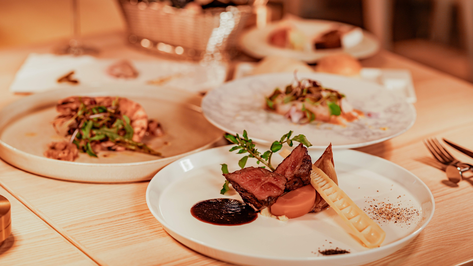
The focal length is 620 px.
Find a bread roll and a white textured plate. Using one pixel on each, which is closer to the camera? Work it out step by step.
Bread roll: pixel (281, 65), depth ≈ 93.6 cm
White textured plate: pixel (272, 126), depth ≈ 73.5 cm
Depths: 73.5 < 93.6
Answer: white textured plate
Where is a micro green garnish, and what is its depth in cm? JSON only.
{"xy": [256, 154], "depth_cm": 63.2}
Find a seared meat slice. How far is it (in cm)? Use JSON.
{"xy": [257, 186], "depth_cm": 58.6}
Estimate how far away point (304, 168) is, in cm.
59.2
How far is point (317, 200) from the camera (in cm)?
59.7
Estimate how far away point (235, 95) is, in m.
0.805
